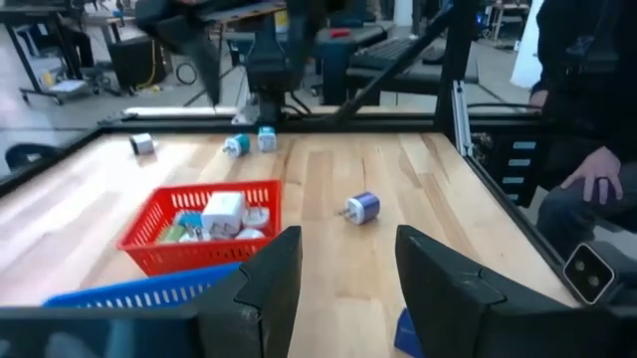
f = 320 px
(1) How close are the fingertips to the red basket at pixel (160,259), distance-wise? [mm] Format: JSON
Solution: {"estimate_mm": 271}
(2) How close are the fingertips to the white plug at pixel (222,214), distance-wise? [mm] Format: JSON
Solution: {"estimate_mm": 264}
